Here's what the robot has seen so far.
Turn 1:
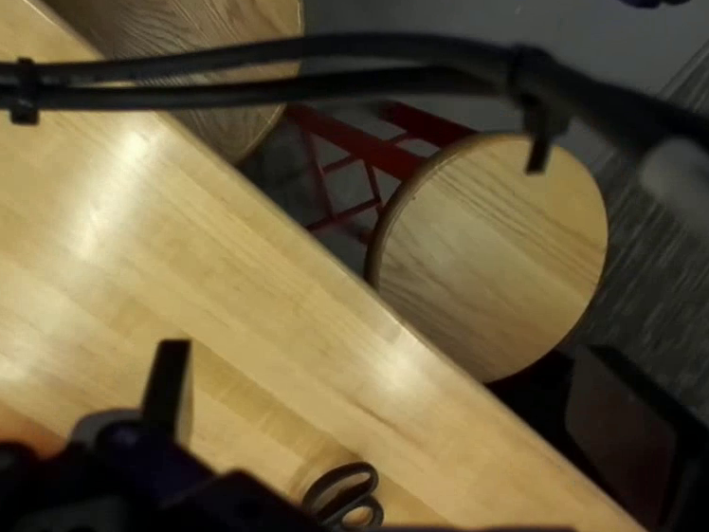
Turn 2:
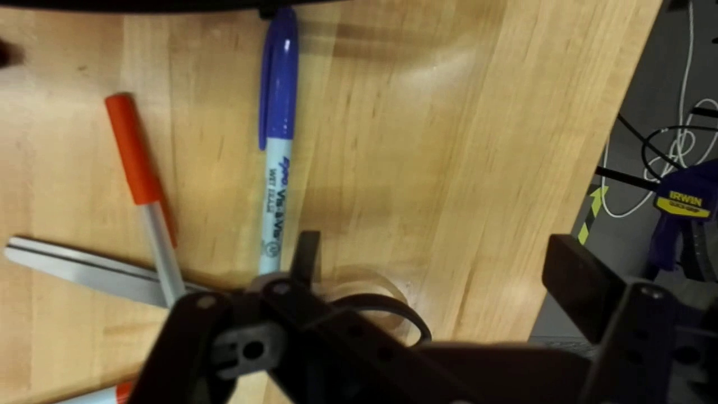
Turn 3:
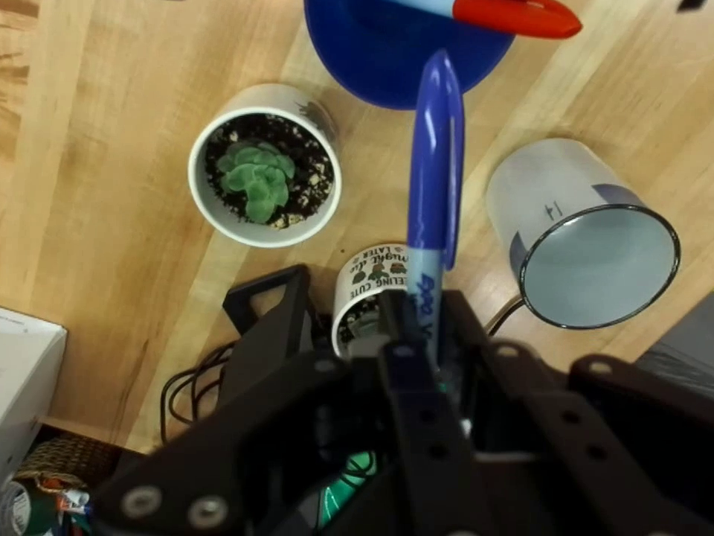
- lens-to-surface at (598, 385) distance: 12cm.
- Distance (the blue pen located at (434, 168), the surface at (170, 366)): 34cm.
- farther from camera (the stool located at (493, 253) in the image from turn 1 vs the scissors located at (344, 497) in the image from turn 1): The stool.
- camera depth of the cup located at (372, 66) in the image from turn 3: 23cm.
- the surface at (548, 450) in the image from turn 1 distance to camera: 59cm.
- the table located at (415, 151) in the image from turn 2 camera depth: 21cm.
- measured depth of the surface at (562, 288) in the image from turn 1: 98cm.
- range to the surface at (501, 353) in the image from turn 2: 9cm.
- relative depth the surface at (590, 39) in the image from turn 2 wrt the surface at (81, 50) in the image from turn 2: 7cm.
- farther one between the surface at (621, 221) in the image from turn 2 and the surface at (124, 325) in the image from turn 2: The surface at (621, 221) in the image from turn 2.
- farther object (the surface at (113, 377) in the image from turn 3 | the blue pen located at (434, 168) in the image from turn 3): The surface at (113, 377) in the image from turn 3.
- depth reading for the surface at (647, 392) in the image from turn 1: 14cm.
